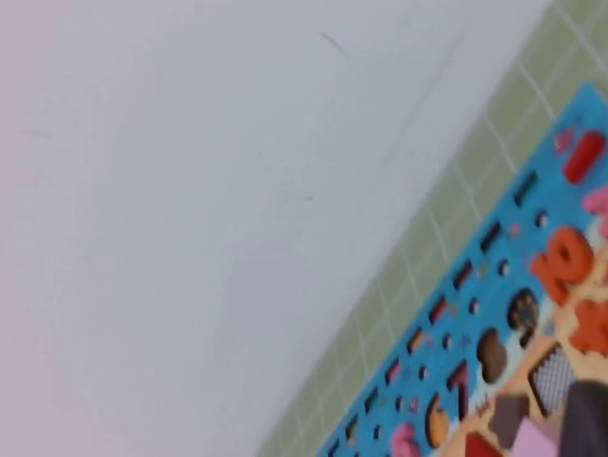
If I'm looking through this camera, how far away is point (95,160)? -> Maybe 62.3 centimetres.
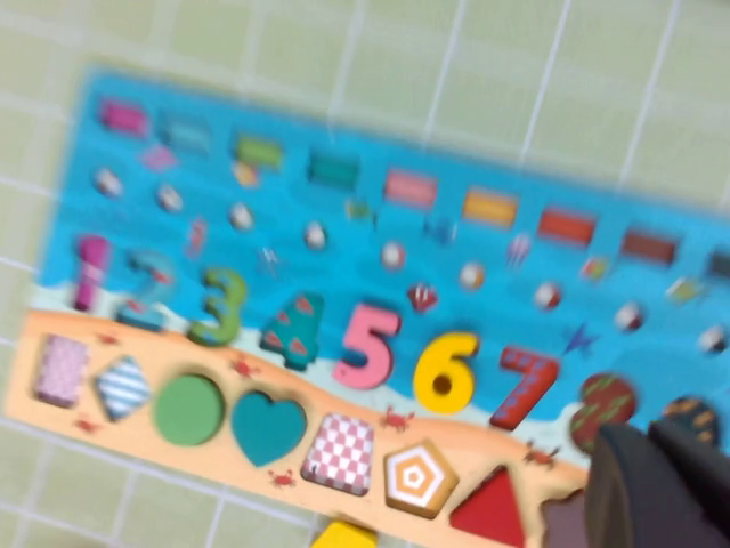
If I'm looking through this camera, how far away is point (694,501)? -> Maybe 8.7 centimetres.
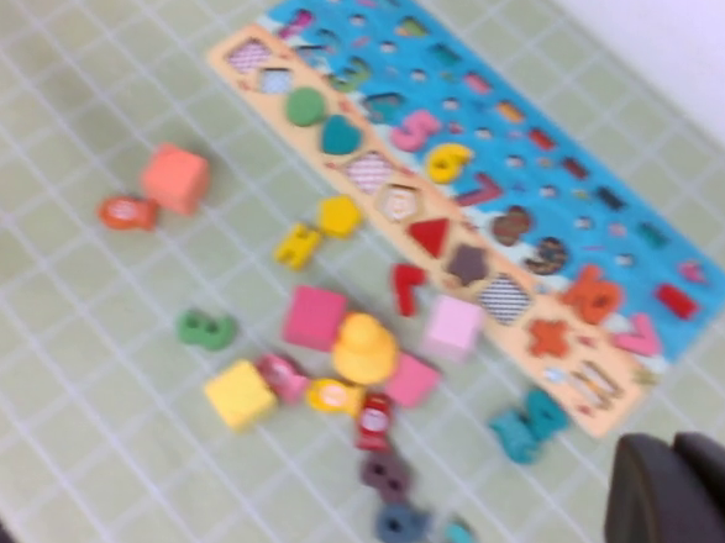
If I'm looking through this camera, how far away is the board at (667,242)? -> Maybe 62.3 centimetres.
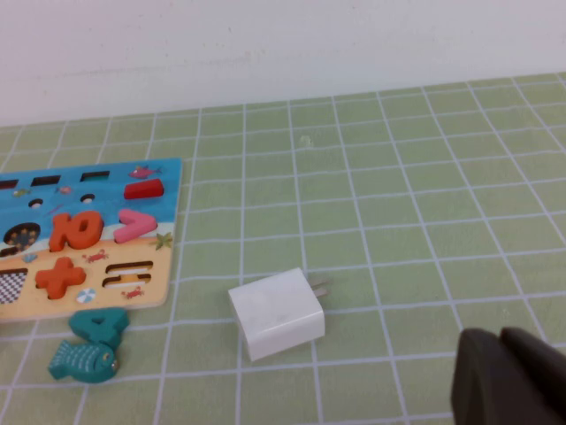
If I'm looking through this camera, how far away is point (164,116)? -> Maybe 57.7 centimetres.
